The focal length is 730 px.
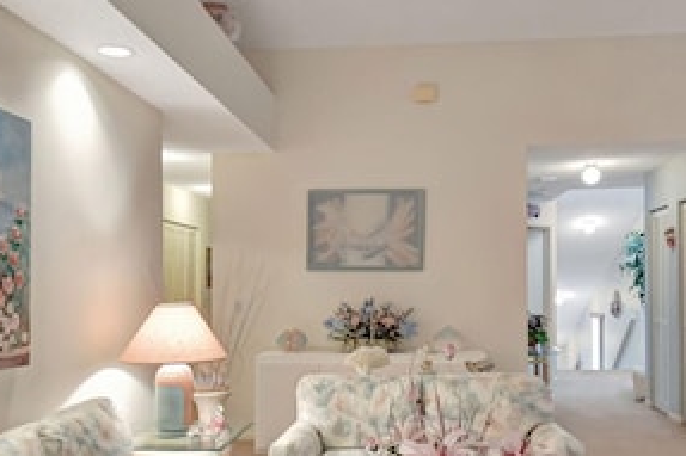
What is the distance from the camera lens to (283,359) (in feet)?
17.7

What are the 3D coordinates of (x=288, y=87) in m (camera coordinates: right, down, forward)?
(-0.43, -1.14, 6.09)

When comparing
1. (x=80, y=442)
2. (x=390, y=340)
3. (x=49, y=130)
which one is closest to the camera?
(x=80, y=442)

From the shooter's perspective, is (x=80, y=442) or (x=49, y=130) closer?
(x=80, y=442)

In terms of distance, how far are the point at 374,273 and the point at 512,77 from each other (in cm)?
193

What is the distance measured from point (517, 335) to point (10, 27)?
13.7 ft

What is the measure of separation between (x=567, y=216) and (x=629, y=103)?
5523mm

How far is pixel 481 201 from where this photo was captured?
5826mm

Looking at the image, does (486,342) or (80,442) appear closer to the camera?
(80,442)

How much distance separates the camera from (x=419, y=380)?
153 inches

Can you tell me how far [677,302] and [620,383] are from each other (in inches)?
102

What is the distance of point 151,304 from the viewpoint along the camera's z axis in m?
4.42

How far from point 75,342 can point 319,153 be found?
9.91ft

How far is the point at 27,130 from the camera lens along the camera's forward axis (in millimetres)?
3018

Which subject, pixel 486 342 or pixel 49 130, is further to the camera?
pixel 486 342

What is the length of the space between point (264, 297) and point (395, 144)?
1636 mm

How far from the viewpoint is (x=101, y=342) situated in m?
3.69

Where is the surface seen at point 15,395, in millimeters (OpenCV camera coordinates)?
(-1274, 661, 2921)

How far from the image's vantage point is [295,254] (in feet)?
19.6

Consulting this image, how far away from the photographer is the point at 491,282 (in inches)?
227

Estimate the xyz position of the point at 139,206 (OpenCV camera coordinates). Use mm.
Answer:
(-1145, -114, 4253)

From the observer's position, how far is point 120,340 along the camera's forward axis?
3933 mm

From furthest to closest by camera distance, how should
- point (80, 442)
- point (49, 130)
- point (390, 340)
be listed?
point (390, 340) > point (49, 130) > point (80, 442)
